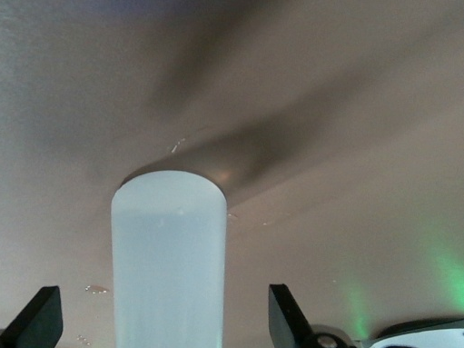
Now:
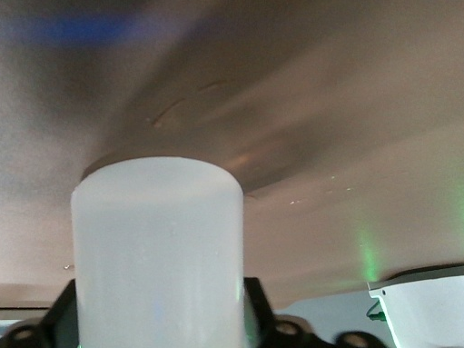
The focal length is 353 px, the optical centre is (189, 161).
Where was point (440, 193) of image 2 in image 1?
[383, 219]
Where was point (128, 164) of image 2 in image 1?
[151, 175]
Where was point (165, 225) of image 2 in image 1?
[174, 212]
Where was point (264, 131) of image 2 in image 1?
[238, 153]
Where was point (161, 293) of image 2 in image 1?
[169, 256]
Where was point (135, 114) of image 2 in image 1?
[159, 137]
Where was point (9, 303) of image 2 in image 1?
hidden
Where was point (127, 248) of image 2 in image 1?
[148, 226]
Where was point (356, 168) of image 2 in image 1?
[308, 189]
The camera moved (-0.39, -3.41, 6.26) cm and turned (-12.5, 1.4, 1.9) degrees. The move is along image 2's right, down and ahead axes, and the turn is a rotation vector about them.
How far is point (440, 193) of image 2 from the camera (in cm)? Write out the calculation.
Match in image 1: (383, 219)
Lens distortion: small
Corrected for the turn = (383, 219) rotated by (12.5, -1.4, -1.9) degrees = (371, 135)
Parallax in x = 371 - 440 = -69 px
Pixels from centre = 371 - 189 = 182 px
Depth = (focal length * move right - pixels from centre * move ahead) / parallax = (353 * (-0.39) - 182 * 6.26) / (-69) = (-137.67 - 1139.32) / (-69) = -1276.99 / (-69) = 18.5 cm
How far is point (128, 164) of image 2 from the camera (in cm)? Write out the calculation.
Match in image 1: (151, 175)
Lens distortion: small
Corrected for the turn = (151, 175) rotated by (12.5, -1.4, -1.9) degrees = (141, 99)
Parallax in y = 99 - 164 = -65 px
Pixels from centre = 99 - 161 = -62 px
Depth = (focal length * move down - pixels from centre * move ahead) / parallax = (353 * (-3.41) - (-62) * 6.26) / (-65) = (-1203.73 - (-388.12)) / (-65) = -815.61 / (-65) = 12.5 cm
